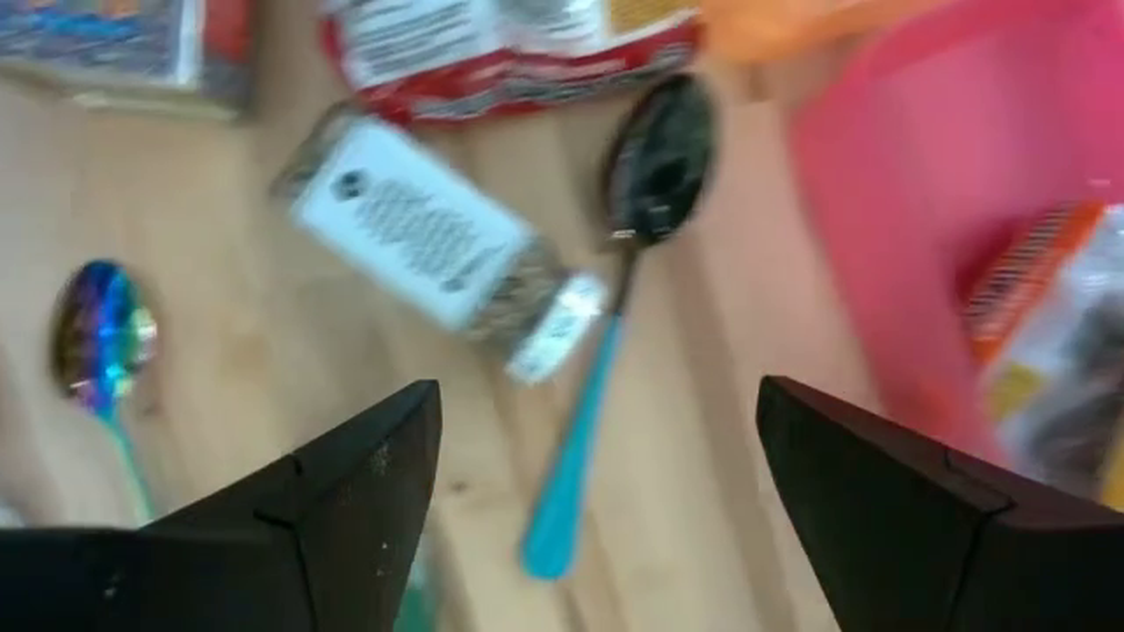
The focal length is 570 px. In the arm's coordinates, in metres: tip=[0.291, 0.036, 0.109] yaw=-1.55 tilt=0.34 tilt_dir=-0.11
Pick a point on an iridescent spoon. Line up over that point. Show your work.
Iridescent spoon: at (102, 344)
Going straight down, the gripper lands at: (570, 351)
Error right in the image: about -0.167 m
Error up in the image: about 0.004 m
Image right, in the arm's axes = (cos(yaw), sin(yaw)) = (cos(-1.55), sin(-1.55)) = (0.021, -1.000)
Image up, in the arm's axes = (-sin(yaw), cos(yaw)) = (1.000, 0.021)
Move = error right * image right + error up * image up = -0.167 * (0.021, -1.000) + 0.004 * (1.000, 0.021) = (0.000, 0.167) m
Goal = tip + move = (0.291, 0.036) + (0.000, 0.167) = (0.291, 0.203) m
Length of the move = sqrt(0.000^2 + 0.167^2) = 0.167 m
Lined up before moving (within 0.02 m)? 0.167 >= 0.02, so no
